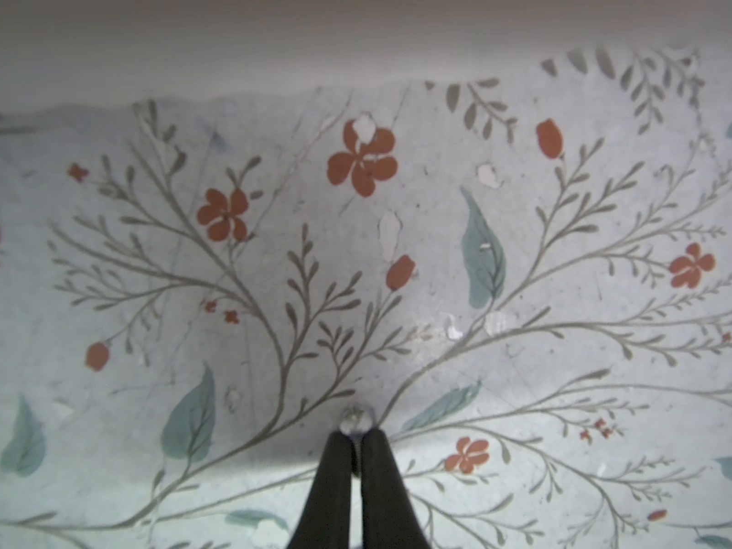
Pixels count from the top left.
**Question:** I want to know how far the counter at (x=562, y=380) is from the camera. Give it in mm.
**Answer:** 102

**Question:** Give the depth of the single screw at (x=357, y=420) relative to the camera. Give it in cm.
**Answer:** 9.2

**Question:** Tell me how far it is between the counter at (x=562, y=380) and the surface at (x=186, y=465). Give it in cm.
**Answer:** 12.0

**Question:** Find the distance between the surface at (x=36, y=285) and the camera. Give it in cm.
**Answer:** 7.4

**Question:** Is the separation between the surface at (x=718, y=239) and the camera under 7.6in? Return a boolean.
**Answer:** True

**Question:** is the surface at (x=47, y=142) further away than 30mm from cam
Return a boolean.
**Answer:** True

